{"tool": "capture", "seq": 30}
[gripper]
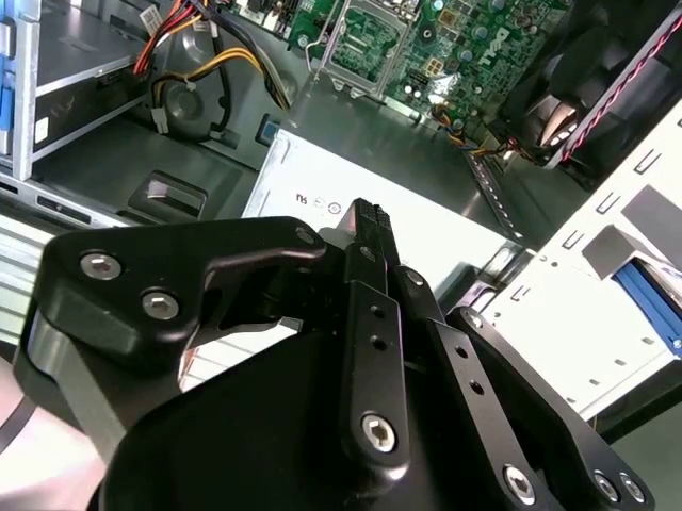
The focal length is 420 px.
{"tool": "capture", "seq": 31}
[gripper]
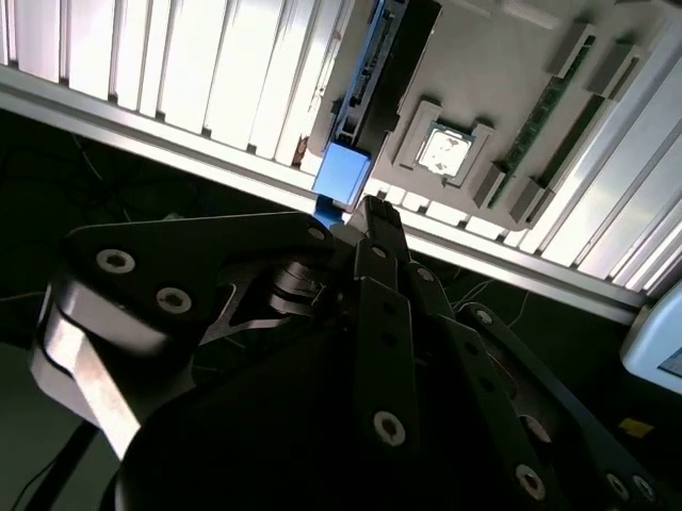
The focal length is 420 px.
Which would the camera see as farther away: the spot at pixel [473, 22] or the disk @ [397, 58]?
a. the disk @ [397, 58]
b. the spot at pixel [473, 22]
b.
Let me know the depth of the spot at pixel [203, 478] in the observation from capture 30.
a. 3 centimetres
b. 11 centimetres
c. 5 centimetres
c.
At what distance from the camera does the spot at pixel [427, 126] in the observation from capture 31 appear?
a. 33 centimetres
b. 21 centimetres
a.
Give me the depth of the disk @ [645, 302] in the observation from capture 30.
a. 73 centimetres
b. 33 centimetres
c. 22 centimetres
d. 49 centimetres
b.
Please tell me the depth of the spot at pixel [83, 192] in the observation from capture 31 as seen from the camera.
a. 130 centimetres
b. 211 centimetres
a.
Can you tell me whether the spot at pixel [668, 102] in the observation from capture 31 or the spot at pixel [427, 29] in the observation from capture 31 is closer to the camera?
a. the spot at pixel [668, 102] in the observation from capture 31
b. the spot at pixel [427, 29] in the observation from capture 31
b.
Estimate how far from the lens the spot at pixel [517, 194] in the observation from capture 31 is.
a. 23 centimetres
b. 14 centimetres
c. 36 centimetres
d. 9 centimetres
c.
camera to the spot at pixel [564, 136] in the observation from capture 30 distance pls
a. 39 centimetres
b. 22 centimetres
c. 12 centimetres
b.
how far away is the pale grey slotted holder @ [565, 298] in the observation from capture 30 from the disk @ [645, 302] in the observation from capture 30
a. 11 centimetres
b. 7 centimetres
a.
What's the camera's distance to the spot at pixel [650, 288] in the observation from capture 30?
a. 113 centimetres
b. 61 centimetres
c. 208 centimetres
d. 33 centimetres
d.
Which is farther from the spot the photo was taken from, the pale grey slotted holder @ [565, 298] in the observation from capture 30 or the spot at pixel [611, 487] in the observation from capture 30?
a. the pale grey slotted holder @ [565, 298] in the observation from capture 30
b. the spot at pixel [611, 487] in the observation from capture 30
a.
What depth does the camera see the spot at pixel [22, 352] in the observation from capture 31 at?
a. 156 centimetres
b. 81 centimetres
a.
